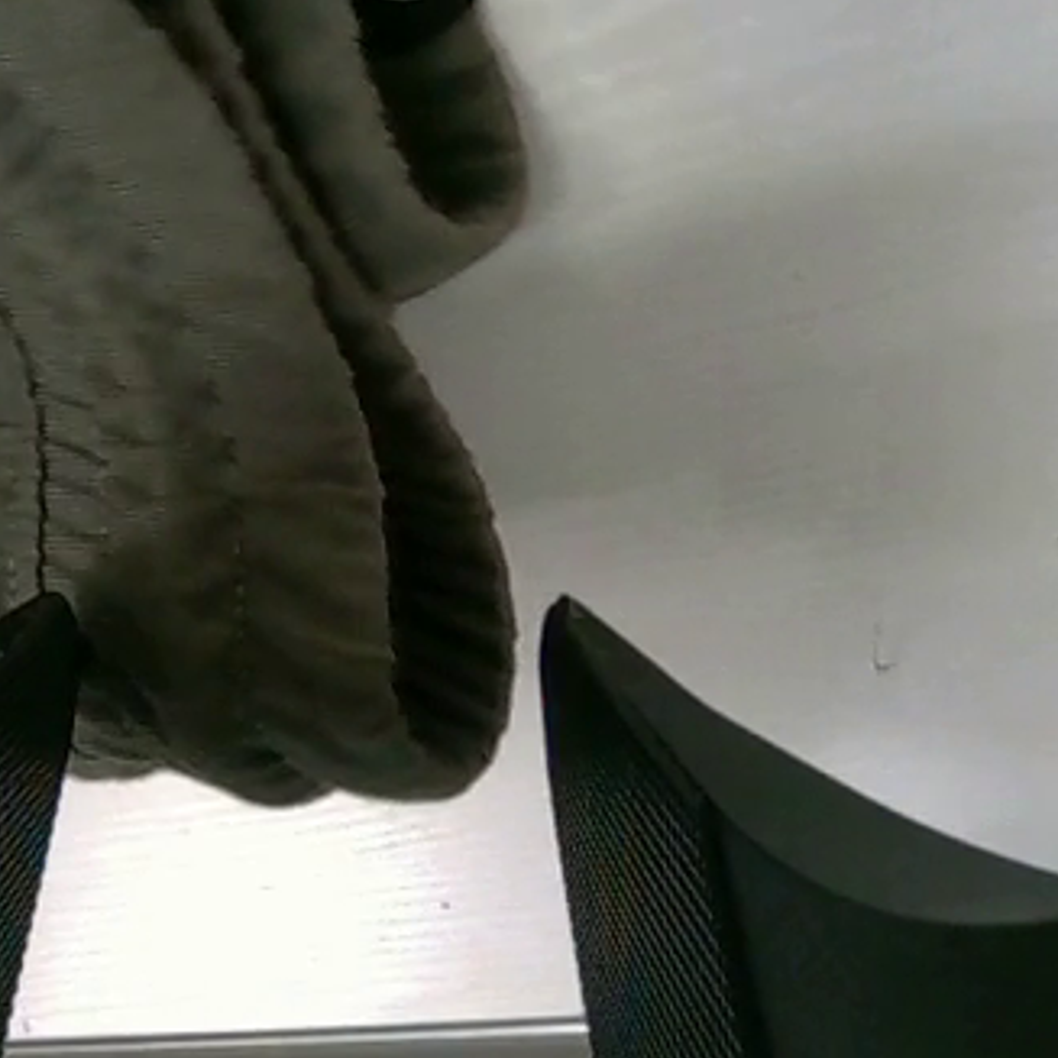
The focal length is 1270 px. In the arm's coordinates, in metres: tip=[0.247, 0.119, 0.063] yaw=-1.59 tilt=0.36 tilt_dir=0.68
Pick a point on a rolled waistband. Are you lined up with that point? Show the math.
Rolled waistband: pixel (296, 496)
Going straight down, the gripper lands at: (306, 623)
Offset right in the image ≈ -0.003 m
Offset up in the image ≈ 0.013 m
Image right, in the arm's axes = (cos(yaw), sin(yaw)) = (cos(-1.59), sin(-1.59)) = (-0.019, -1.000)
Image up, in the arm's axes = (-sin(yaw), cos(yaw)) = (1.000, -0.019)
Move = offset right × image right + offset up × image up = -0.003 × (-0.019, -1.000) + 0.013 × (1.000, -0.019) = (0.013, 0.003) m
Goal = tip + move = (0.247, 0.119) + (0.013, 0.003) = (0.260, 0.122) m
Distance to move = √(0.013² + 0.003²) = 0.013 m
Lined up (within 0.02 m)? 0.013 < 0.02, so yes
